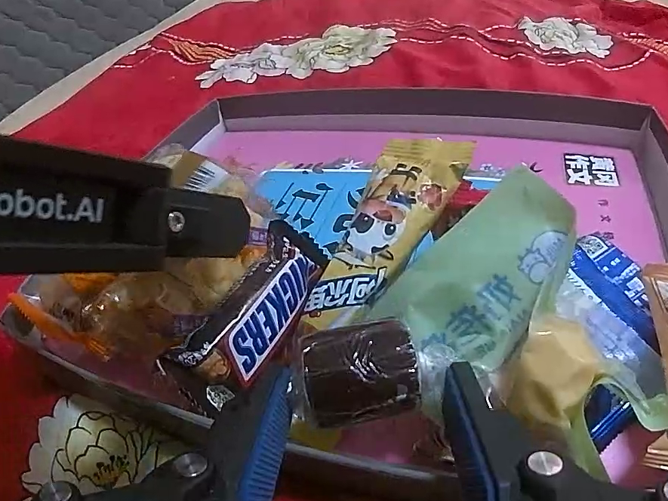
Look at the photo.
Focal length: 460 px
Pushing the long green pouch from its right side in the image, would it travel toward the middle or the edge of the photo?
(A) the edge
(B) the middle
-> B
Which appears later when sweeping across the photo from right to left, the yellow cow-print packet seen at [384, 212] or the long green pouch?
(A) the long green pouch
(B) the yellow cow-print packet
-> B
